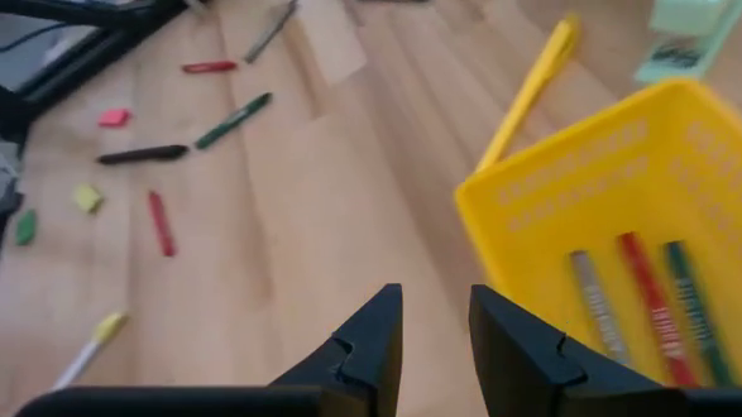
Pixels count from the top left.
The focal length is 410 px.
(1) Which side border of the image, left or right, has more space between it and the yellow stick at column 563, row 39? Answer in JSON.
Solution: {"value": "left"}
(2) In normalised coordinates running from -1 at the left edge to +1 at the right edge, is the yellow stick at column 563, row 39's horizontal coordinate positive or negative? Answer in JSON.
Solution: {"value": "positive"}
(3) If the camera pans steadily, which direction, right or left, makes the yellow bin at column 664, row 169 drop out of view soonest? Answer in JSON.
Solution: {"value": "left"}
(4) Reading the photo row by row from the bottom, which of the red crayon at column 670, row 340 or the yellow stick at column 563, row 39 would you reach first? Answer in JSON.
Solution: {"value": "the red crayon"}
